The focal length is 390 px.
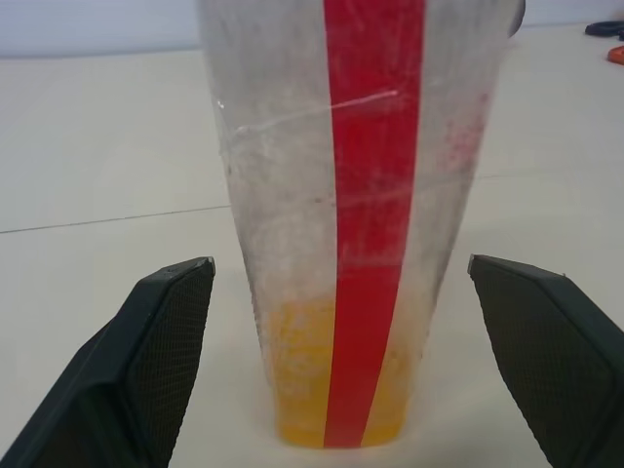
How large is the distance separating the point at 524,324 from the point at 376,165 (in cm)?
4.5

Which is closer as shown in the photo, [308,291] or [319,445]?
[308,291]

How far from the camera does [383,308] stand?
8.4 centimetres

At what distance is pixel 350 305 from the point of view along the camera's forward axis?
0.083m

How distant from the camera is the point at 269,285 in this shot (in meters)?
0.084

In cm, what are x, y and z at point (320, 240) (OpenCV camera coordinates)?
(0.2, 0.1, 7.4)

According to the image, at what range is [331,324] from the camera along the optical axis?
0.086 m

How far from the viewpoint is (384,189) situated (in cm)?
6.9

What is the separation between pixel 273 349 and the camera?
97mm

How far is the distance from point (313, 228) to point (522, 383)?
0.053 m

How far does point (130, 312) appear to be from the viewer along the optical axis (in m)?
0.067

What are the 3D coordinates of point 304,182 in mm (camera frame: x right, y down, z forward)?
(-1, -9, 67)

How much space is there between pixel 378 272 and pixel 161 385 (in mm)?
46

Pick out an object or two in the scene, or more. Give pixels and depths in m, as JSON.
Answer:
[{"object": "bottle", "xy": [362, 224], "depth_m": 0.072}]

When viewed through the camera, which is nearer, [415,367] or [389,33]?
[389,33]

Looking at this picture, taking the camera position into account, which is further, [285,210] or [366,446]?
[366,446]

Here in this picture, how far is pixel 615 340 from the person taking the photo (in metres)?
0.061

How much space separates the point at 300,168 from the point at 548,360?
0.057 meters
